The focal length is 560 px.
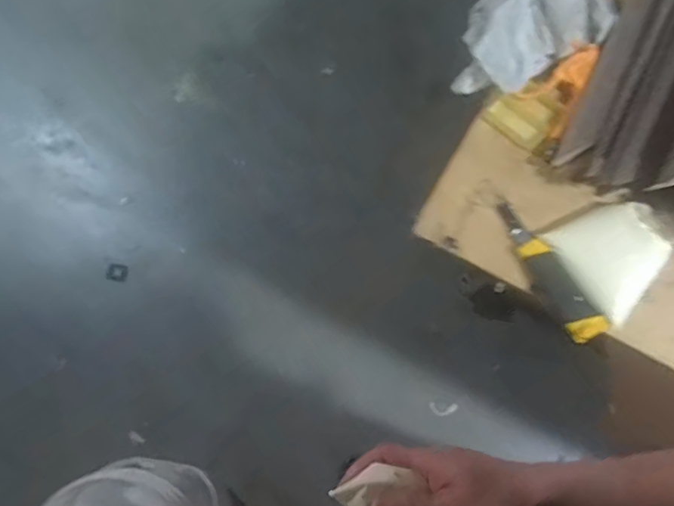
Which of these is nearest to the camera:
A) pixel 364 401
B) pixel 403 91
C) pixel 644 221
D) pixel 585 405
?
pixel 644 221

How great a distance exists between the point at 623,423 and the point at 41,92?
182.0cm

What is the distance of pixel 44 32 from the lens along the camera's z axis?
6.121 feet

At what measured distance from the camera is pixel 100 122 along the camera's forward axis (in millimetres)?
1788

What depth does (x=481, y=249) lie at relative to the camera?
641 millimetres

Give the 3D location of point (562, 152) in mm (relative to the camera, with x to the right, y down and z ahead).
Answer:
(264, -115, 636)

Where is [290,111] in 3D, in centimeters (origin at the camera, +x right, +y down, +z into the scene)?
(-12.4, -41.4, 172.8)

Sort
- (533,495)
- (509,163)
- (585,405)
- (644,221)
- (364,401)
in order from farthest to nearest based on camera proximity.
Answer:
(364,401)
(585,405)
(509,163)
(644,221)
(533,495)

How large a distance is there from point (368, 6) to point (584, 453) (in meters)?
1.34

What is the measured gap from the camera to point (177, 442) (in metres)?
1.36

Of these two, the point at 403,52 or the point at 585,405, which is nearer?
the point at 585,405

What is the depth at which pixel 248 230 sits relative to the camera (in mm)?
1583

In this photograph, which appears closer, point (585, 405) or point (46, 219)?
point (585, 405)

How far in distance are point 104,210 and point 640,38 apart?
142.7 centimetres

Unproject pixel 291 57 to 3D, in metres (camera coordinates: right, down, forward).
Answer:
(-0.121, -0.571, 1.728)

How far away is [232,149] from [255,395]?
2.435ft

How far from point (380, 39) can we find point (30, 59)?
3.435ft

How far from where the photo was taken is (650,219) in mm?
590

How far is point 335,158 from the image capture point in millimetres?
1640

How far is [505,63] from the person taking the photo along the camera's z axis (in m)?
0.65

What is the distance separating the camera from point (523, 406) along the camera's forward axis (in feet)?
4.17

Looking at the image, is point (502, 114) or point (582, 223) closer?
point (582, 223)

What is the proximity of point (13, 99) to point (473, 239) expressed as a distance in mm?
1611
